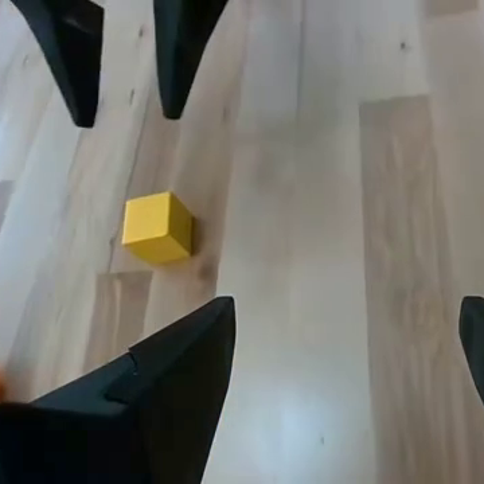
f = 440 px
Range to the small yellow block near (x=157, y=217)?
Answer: ~25.1 cm
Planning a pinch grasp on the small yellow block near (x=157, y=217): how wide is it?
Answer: ~3.9 cm
